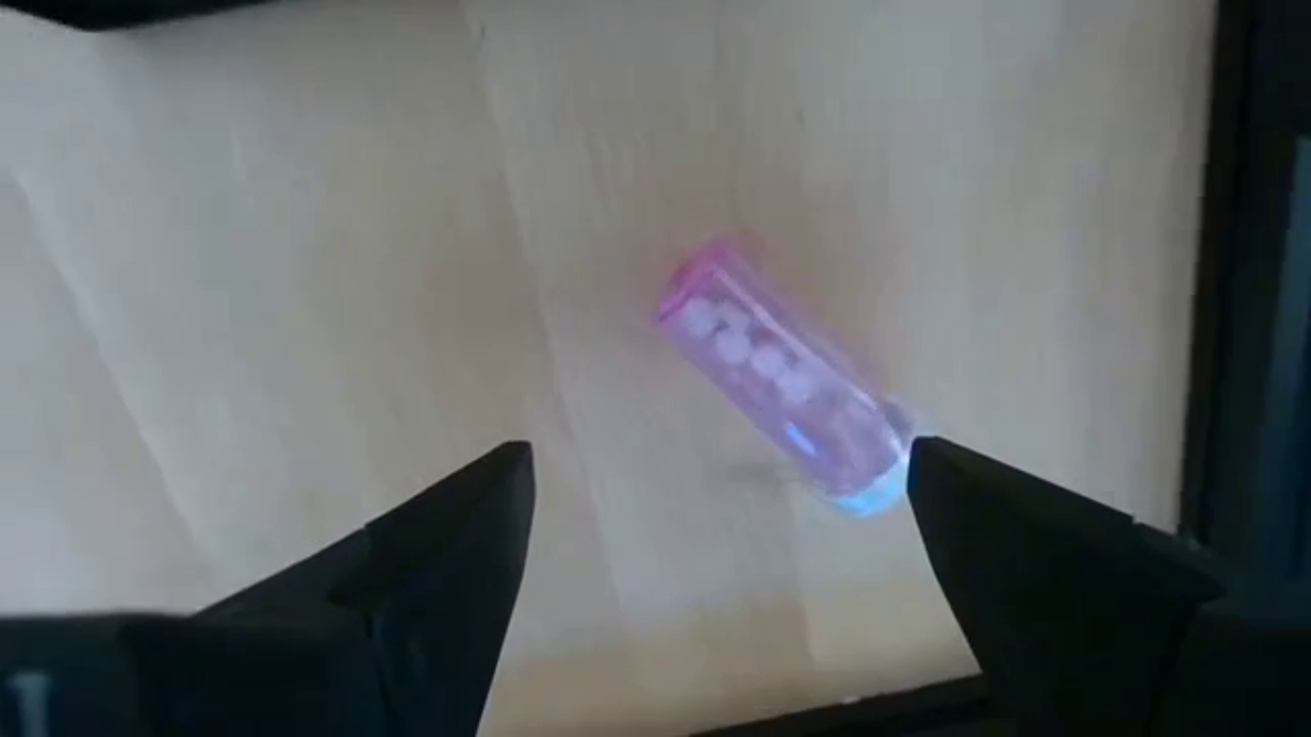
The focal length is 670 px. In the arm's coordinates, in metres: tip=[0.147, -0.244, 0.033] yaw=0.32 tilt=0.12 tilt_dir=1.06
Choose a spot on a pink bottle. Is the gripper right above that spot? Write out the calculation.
Pink bottle: at (789, 389)
Where the gripper would land: (683, 390)
Offset right in the picture ≈ 0.025 m
Offset up in the picture ≈ 0.000 m
Picture right, in the arm's axes = (cos(yaw), sin(yaw)) = (cos(0.32), sin(0.32)) = (0.949, 0.315)
Picture up, in the arm's axes = (-sin(yaw), cos(yaw)) = (-0.315, 0.949)
Move = offset right × picture right + offset up × picture up = 0.025 × (0.949, 0.315) + 0.000 × (-0.315, 0.949) = (0.024, 0.008) m
New position = tip + move = (0.147, -0.244) + (0.024, 0.008) = (0.171, -0.236) m
Distance to move = √(0.024² + 0.008²) = 0.025 m
Lined up (within 0.02 m)? 0.025 ≥ 0.02, so no
